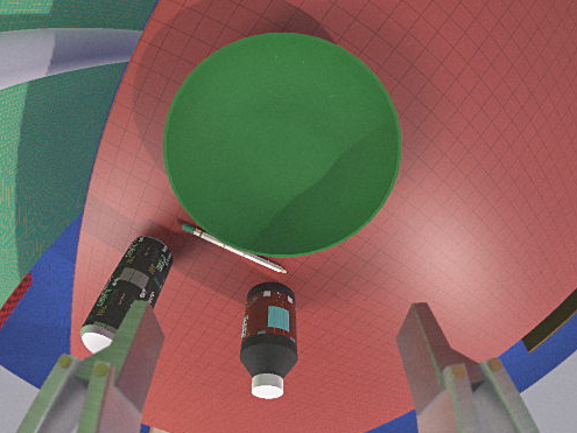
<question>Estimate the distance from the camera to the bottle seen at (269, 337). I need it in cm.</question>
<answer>26 centimetres</answer>
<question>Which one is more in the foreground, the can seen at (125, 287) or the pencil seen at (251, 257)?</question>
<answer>the can</answer>
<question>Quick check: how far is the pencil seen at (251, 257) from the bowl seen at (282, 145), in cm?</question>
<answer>12 centimetres</answer>
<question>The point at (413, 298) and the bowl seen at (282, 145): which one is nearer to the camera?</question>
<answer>the bowl seen at (282, 145)</answer>
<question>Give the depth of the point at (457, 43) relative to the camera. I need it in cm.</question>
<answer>20 centimetres</answer>
